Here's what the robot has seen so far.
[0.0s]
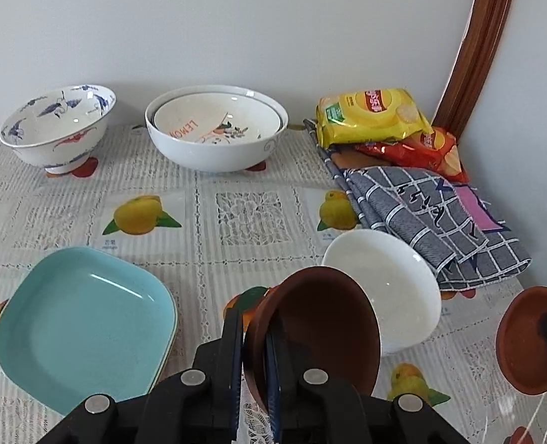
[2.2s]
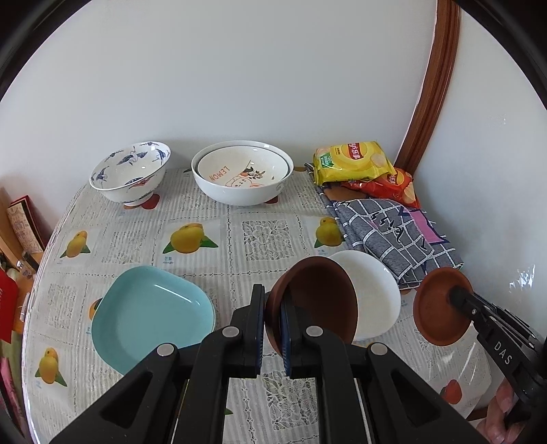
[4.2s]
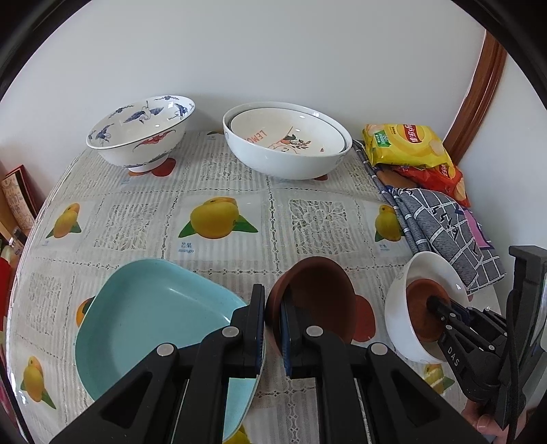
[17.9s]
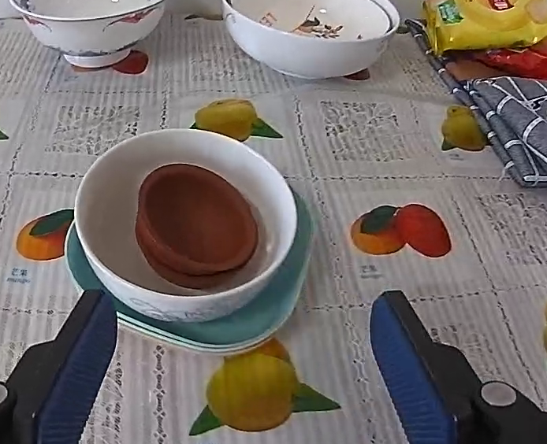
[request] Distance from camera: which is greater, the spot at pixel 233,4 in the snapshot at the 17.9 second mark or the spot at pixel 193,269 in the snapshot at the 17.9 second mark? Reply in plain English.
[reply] As for the spot at pixel 233,4 in the snapshot at the 17.9 second mark and the spot at pixel 193,269 in the snapshot at the 17.9 second mark, the farther away is the spot at pixel 233,4 in the snapshot at the 17.9 second mark.
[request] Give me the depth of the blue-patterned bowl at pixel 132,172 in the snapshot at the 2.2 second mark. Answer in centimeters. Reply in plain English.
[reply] The camera is separated from the blue-patterned bowl at pixel 132,172 in the snapshot at the 2.2 second mark by 39.1 centimeters.
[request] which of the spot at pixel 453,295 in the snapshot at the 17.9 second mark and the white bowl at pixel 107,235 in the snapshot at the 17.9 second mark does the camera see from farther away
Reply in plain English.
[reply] Seen from the camera, of the spot at pixel 453,295 in the snapshot at the 17.9 second mark and the white bowl at pixel 107,235 in the snapshot at the 17.9 second mark the further one is the spot at pixel 453,295 in the snapshot at the 17.9 second mark.
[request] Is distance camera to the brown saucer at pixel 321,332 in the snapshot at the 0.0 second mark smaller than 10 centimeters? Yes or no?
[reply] No.
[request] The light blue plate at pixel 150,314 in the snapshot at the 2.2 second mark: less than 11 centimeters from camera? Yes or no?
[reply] No.
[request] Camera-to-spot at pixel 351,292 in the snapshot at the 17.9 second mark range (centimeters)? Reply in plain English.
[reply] The camera sees the spot at pixel 351,292 in the snapshot at the 17.9 second mark at a depth of 33.2 centimeters.
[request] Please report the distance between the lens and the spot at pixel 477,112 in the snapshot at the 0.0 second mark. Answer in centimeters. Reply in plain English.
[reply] From the look of it, the spot at pixel 477,112 in the snapshot at the 0.0 second mark is 55.7 centimeters from the camera.
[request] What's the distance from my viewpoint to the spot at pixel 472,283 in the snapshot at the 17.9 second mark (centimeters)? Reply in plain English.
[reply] Measured from the camera, the spot at pixel 472,283 in the snapshot at the 17.9 second mark is 34.9 centimeters away.
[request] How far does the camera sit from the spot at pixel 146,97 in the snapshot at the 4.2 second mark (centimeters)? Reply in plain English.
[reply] The depth of the spot at pixel 146,97 in the snapshot at the 4.2 second mark is 28.7 centimeters.
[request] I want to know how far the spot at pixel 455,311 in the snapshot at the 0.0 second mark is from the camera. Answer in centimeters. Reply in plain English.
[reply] The spot at pixel 455,311 in the snapshot at the 0.0 second mark lies at roughly 31.7 centimeters from the camera.
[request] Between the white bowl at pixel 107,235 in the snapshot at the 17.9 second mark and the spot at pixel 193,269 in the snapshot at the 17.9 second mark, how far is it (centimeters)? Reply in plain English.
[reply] The estimated distance from the white bowl at pixel 107,235 in the snapshot at the 17.9 second mark to the spot at pixel 193,269 in the snapshot at the 17.9 second mark is 5.2 centimeters.
